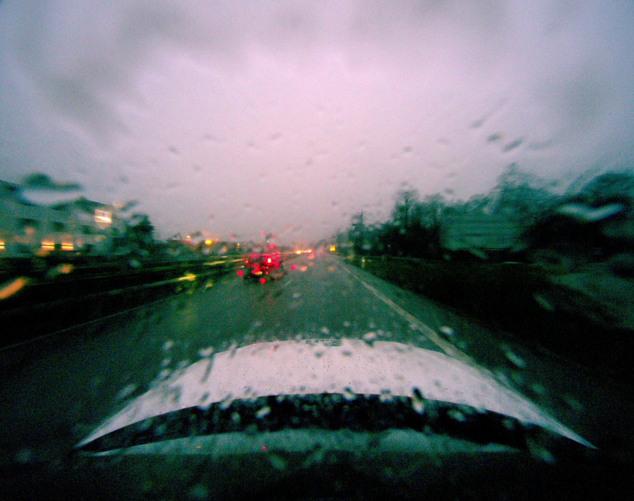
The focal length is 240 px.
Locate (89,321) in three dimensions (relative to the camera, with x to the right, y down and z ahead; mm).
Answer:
(-5361, 1653, 5491)

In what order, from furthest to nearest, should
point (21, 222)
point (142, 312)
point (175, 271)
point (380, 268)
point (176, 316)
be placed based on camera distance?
1. point (21, 222)
2. point (380, 268)
3. point (175, 271)
4. point (142, 312)
5. point (176, 316)

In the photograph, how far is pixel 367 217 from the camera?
32546 millimetres

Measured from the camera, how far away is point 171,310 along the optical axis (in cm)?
640

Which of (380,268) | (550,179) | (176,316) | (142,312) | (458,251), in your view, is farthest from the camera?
(380,268)

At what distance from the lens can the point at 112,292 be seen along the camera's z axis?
26.2 feet

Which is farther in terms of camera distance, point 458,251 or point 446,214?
point 458,251

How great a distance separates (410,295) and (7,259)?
144 feet

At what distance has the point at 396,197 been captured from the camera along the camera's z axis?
1053cm

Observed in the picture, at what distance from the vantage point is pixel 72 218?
3448 cm

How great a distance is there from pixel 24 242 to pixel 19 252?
1.28 metres

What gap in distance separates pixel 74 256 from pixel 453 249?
3694 cm

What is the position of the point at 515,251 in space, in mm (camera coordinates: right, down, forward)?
(7677, 74, 9392)

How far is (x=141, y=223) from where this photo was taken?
1934 inches

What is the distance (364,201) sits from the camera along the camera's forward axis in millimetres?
32429

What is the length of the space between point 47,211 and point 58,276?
1551 inches

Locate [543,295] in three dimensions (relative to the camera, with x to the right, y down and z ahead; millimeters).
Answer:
(3230, 667, 3450)

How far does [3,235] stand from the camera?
26.8 m

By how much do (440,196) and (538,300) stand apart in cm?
589

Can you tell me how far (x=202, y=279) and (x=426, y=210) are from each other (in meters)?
12.0

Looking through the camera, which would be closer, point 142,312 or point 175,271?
point 142,312

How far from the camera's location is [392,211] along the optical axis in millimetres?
10681

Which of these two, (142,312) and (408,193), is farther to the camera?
(408,193)
